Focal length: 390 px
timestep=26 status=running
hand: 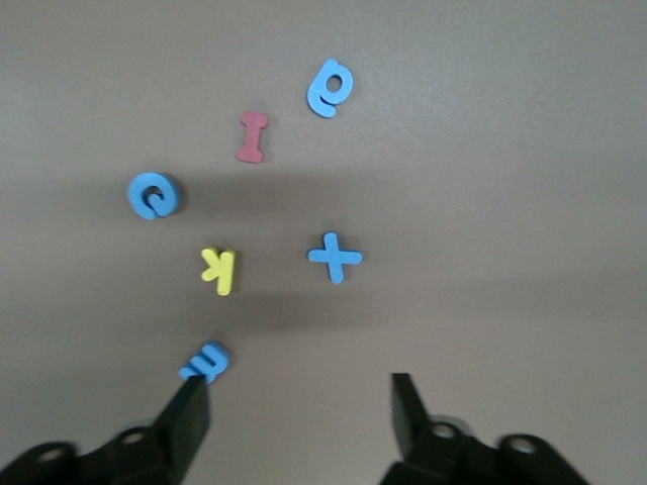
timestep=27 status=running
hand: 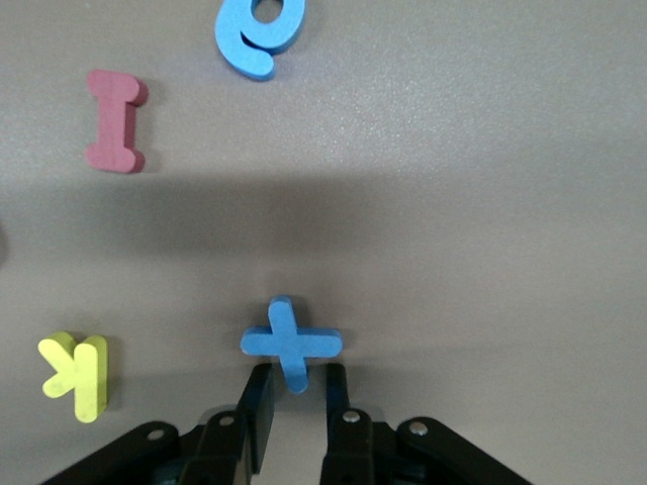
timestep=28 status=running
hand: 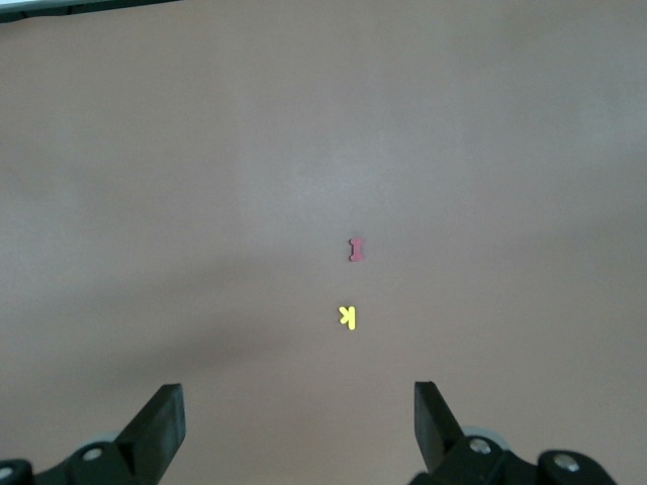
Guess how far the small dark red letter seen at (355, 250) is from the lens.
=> 55.1 centimeters.
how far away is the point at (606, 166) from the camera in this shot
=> 59.1 centimeters.
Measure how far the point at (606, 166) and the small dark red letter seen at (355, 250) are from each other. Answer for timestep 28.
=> 40.9 centimeters.
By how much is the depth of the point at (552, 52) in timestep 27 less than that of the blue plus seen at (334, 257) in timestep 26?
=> 14.9 centimeters.
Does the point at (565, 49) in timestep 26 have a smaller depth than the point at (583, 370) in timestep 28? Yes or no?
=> Yes.
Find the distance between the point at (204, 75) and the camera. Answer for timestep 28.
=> 51.2 centimeters.
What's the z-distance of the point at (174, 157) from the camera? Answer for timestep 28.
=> 51.5 centimeters.
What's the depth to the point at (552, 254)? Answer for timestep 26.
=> 28.8 centimeters.
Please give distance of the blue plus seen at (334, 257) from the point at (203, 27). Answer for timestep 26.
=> 17.3 centimeters.
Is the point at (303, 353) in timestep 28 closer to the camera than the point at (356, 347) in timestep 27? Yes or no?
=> No.
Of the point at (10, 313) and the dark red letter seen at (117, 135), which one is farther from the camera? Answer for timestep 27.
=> The point at (10, 313).
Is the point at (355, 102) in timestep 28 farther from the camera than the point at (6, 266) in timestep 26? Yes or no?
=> Yes.
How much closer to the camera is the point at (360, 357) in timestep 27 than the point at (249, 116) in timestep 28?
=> 36.7 centimeters.
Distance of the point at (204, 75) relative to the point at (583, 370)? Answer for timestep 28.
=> 71.4 centimeters.
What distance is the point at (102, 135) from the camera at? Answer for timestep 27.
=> 12.9 centimeters.
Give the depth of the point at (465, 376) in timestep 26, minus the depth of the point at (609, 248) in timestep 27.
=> 16.8 centimeters.
